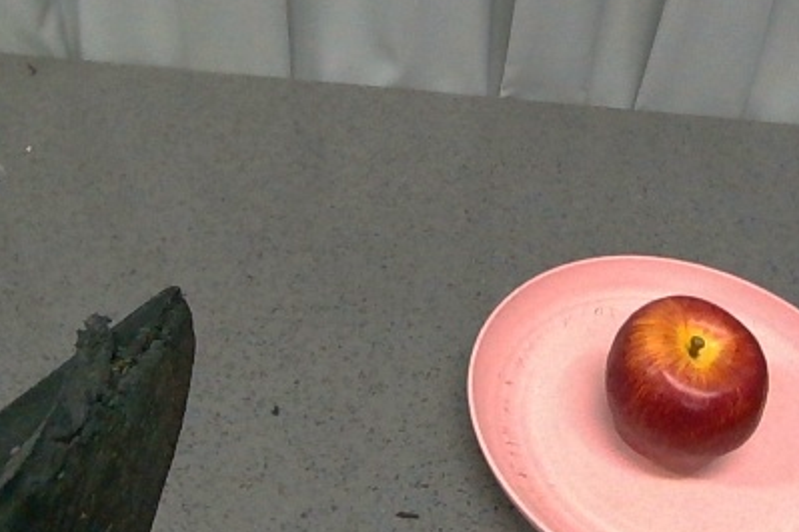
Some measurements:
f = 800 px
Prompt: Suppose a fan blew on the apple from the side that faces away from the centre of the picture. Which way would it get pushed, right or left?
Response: left

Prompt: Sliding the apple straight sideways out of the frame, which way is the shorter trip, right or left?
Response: right

